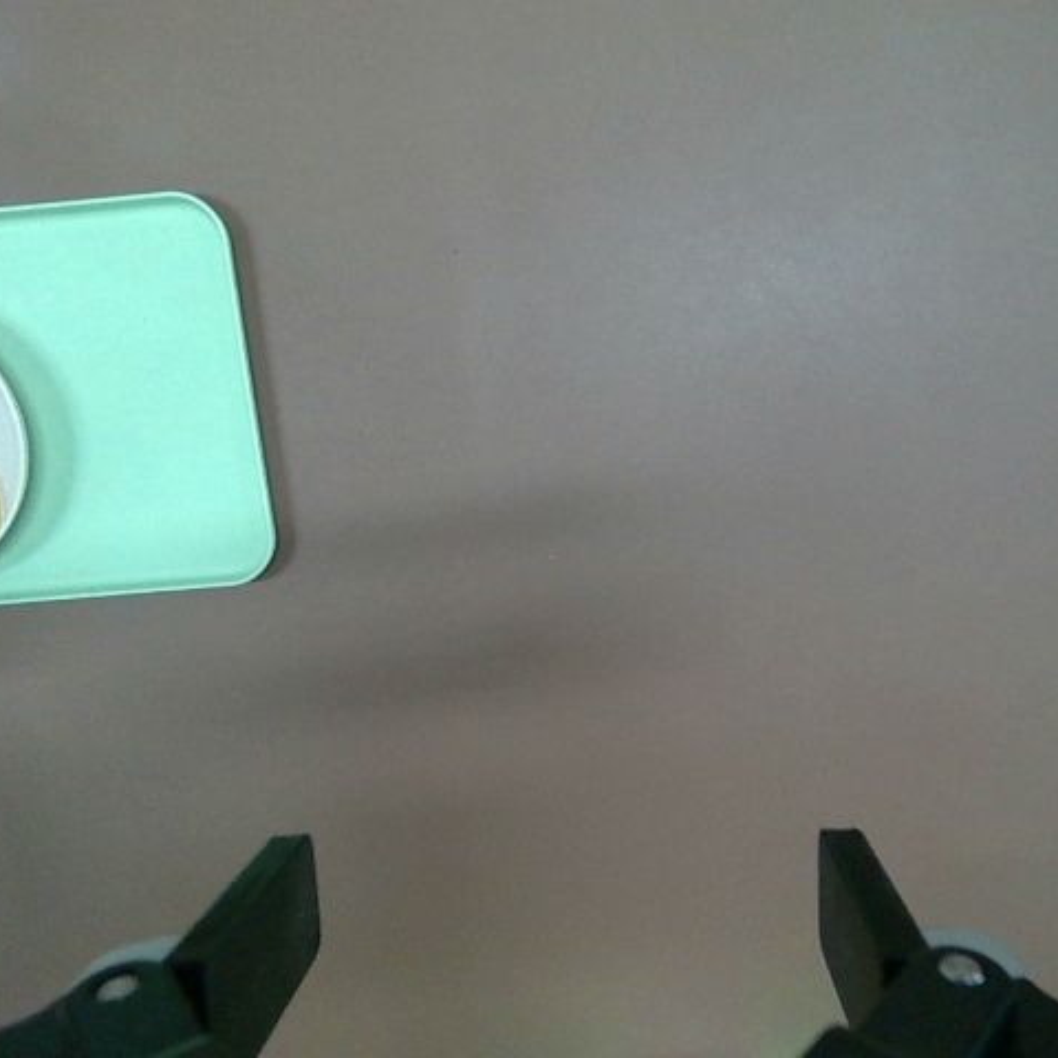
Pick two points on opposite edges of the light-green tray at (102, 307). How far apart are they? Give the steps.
Real size ≈ 26.9 cm
Edge pixels: (64, 203), (96, 596)
Size in the image = √((96 − 64)² + (596 − 203)²) = 394 px
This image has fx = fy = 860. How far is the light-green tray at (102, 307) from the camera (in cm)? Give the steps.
Distance from the camera = focal length × real size / size in the image = 860 × 26.9 / 394 = 58.7 cm
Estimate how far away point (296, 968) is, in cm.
14.0
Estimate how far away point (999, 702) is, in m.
0.613
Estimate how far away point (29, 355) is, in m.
0.579
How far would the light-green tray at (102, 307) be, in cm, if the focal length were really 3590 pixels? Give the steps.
Distance from the camera = focal length × real size / size in the image = 3590 × 26.9 / 394 = 245.1 cm
